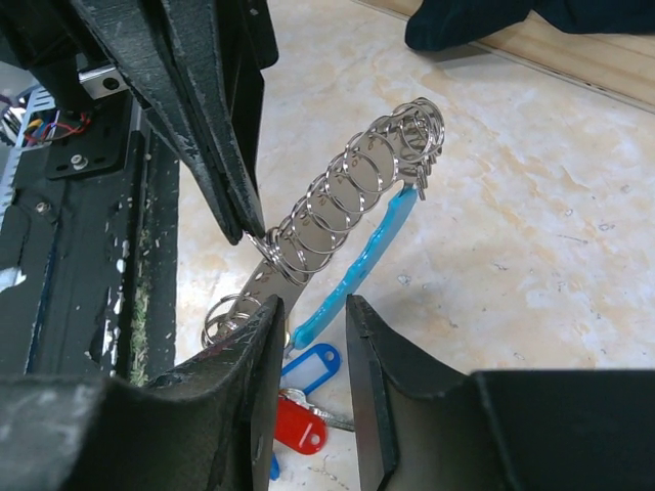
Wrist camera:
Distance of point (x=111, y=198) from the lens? around 34.3 centimeters
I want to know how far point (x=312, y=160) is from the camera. around 33.8 centimeters
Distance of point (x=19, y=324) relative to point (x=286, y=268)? around 25.1 centimeters
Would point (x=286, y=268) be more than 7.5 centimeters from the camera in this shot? yes
